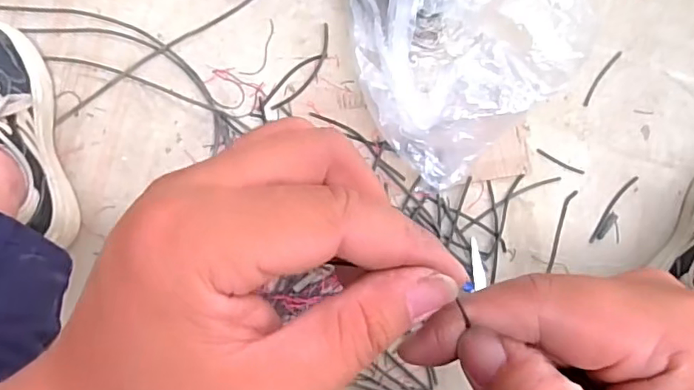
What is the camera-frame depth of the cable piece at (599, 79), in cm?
72.9
